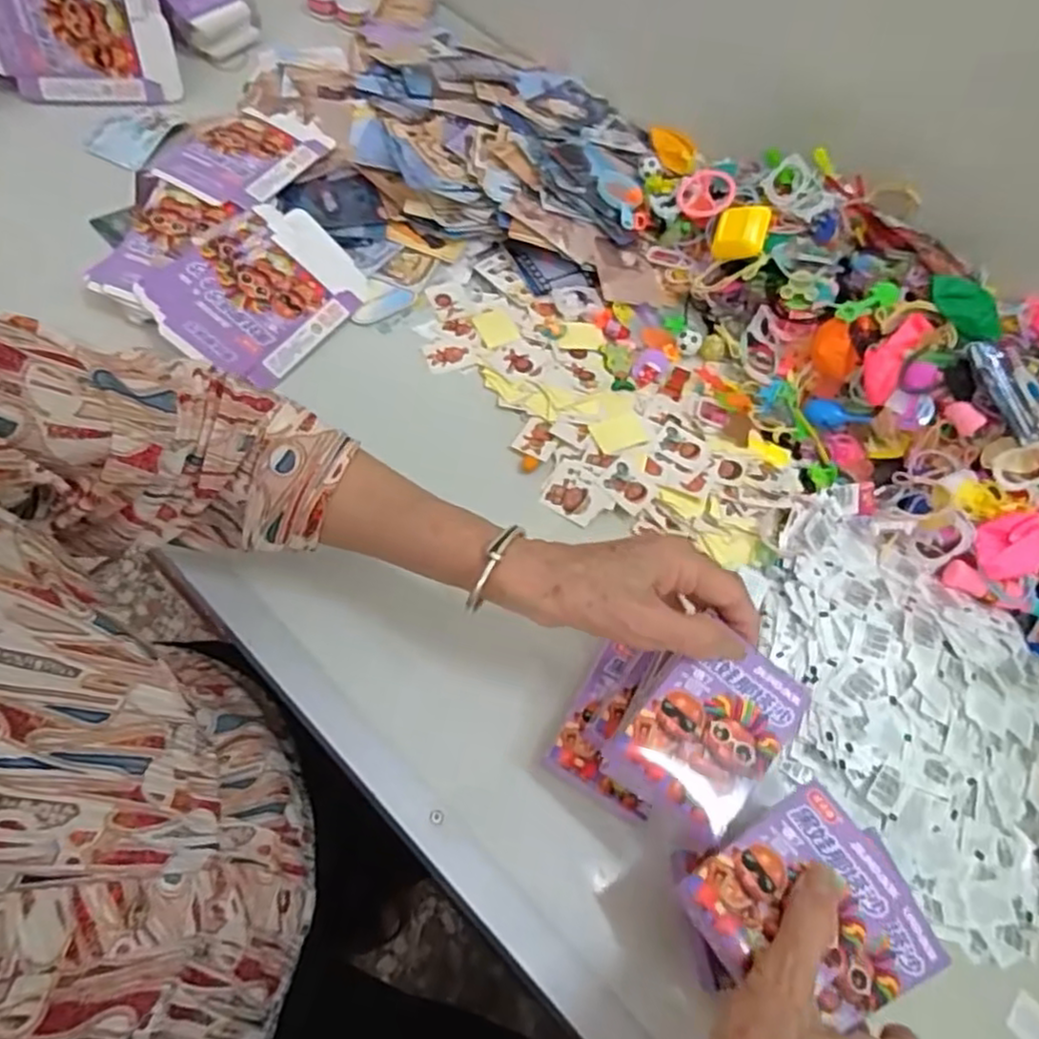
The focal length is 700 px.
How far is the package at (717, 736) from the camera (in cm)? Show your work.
Edge pixels: (760, 654), (649, 806)
Physical size: about 9.5 cm
Size in pixels = sqrt((760 - 649)^2 + (806 - 654)^2) = 188 px
Depth = focal length * physical size / size in pixels = 700 * 9.5 / 188 = 35.4 cm
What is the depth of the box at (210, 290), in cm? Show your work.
Edge pixels: (141, 209), (326, 339)
Physical size: about 17.5 cm
Size in pixels = sqrt((326 - 141)^2 + (339 - 209)^2) = 226 px
Depth = focal length * physical size / size in pixels = 700 * 17.5 / 226 = 54.2 cm
